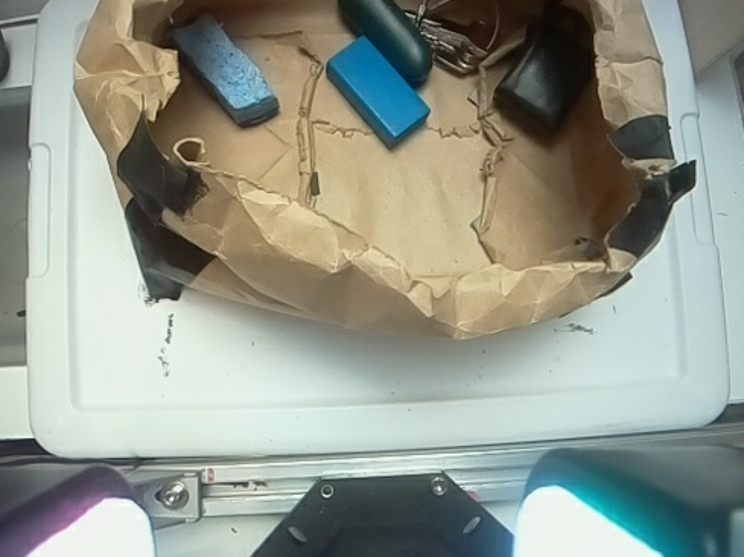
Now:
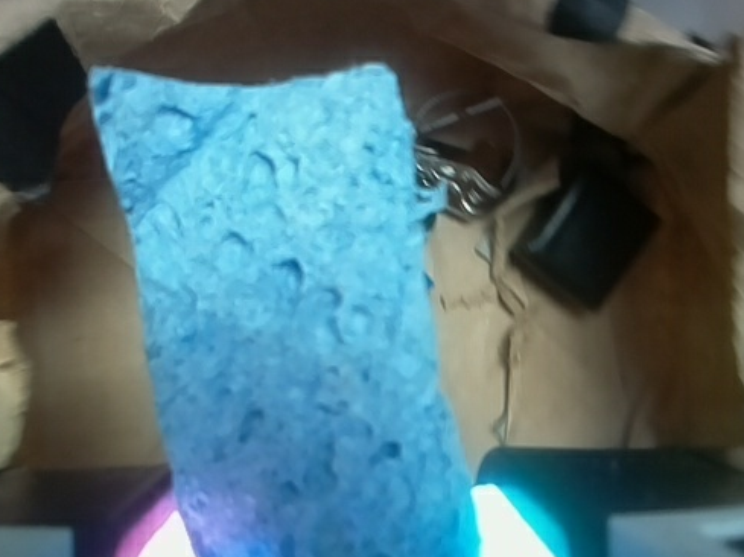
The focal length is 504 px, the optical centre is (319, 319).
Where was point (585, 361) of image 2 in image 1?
[547, 179]
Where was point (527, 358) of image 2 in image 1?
[501, 174]
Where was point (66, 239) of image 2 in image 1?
[191, 73]
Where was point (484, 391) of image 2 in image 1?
[468, 194]
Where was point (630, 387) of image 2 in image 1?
[582, 199]
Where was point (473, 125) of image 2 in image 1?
[468, 8]
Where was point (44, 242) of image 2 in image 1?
hidden
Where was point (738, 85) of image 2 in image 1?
out of view
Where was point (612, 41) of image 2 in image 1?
out of view
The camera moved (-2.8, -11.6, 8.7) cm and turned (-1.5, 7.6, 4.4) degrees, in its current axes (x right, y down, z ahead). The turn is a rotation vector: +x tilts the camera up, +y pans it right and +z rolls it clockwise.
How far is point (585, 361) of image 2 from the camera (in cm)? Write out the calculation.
Same point in image 1: (547, 179)
Lens distortion: small
With the camera's turn undone = (547, 179) rotated by (1.5, -7.6, -4.4) degrees = (461, 158)
Parallax in y = 158 - 361 = -203 px
Pixels from centre = 158 - 319 = -161 px
Depth = (focal length * move down - pixels from centre * move ahead) / parallax = (504 * (-11.6) - (-161) * 8.7) / (-203) = (-5846.4 - (-1400.7)) / (-203) = -4445.7 / (-203) = 21.9 cm
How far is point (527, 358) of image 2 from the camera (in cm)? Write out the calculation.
Same point in image 1: (501, 174)
Lens distortion: small
With the camera's turn undone = (501, 174) rotated by (1.5, -7.6, -4.4) degrees = (418, 154)
Parallax in y = 154 - 358 = -204 px
Pixels from centre = 154 - 319 = -165 px
Depth = (focal length * move down - pixels from centre * move ahead) / parallax = (504 * (-11.6) - (-165) * 8.7) / (-204) = (-5846.4 - (-1435.5)) / (-204) = -4410.9 / (-204) = 21.6 cm
